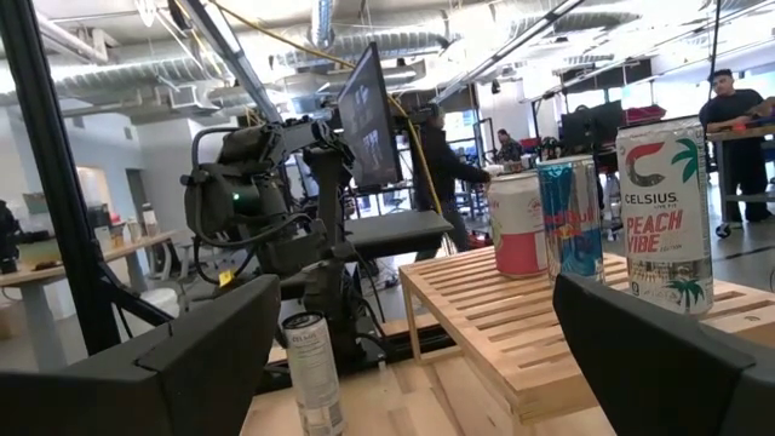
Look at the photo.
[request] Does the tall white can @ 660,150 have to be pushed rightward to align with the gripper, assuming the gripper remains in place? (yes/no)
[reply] No
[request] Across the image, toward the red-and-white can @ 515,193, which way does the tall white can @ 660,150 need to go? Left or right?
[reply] Left
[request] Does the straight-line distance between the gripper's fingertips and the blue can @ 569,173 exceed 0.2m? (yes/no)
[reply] Yes
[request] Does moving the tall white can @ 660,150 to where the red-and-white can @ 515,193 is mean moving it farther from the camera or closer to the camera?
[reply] Farther
